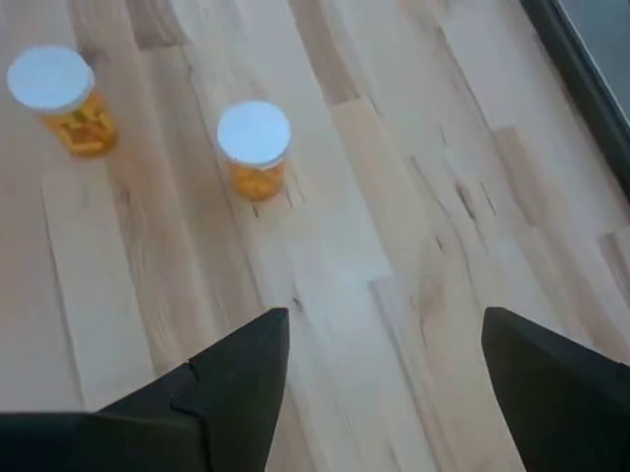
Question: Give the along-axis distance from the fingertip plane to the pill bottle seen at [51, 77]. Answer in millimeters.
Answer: 185

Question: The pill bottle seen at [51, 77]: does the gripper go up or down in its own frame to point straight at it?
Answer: up

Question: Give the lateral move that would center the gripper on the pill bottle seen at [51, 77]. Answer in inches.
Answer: left: 7.3

